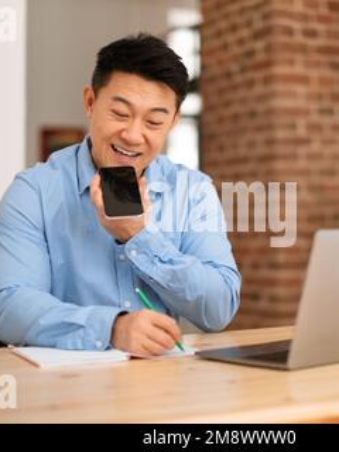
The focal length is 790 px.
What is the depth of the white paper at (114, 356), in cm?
141.1
